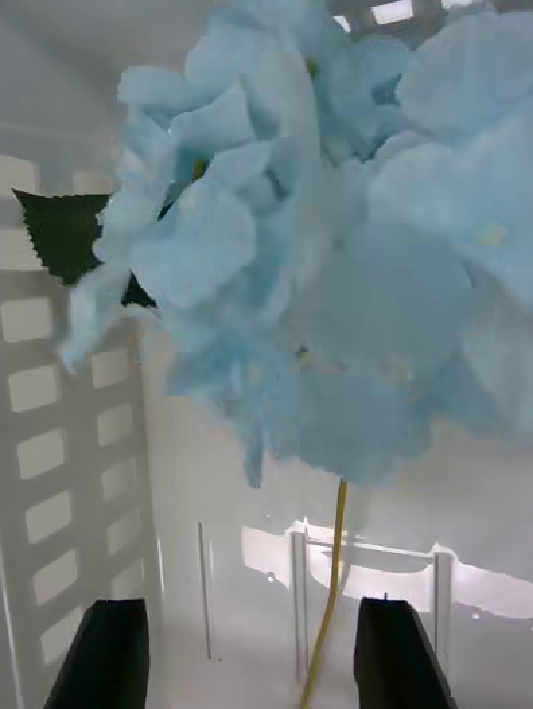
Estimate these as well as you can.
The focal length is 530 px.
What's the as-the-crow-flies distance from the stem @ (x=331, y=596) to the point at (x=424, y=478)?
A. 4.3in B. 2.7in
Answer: B. 2.7in
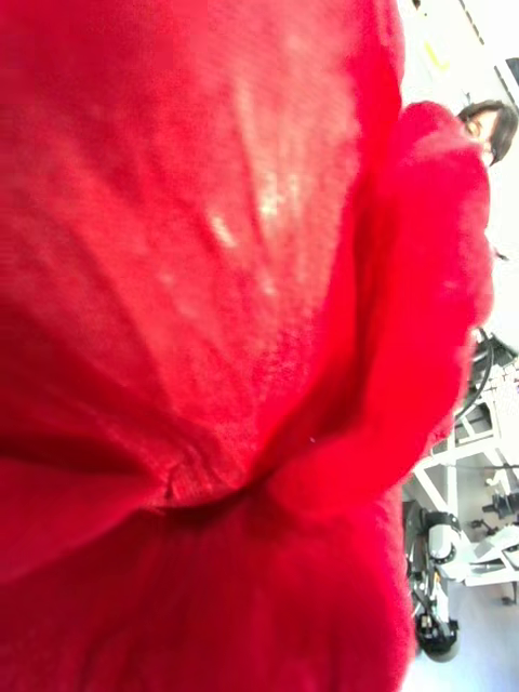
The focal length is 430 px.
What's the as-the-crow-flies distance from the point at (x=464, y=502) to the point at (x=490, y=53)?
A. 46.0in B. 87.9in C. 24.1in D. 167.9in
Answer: D. 167.9in
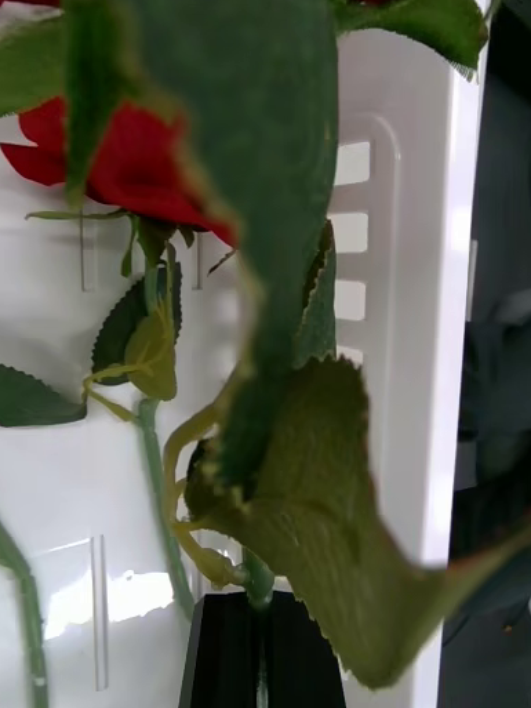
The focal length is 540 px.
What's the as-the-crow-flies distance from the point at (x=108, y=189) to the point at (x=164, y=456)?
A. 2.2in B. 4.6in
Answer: B. 4.6in
